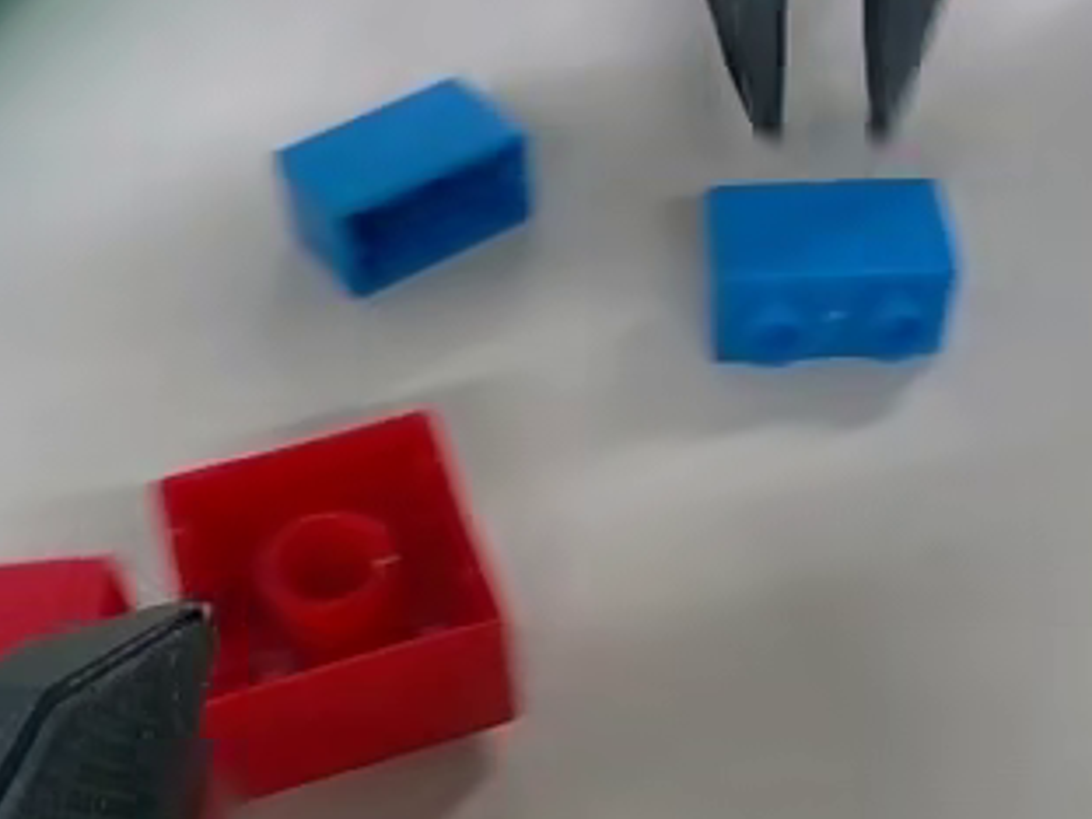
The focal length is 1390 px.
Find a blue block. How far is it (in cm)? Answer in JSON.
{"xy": [400, 187], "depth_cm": 20.0}
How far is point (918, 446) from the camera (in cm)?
18.0
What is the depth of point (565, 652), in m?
0.16
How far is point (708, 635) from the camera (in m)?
0.16
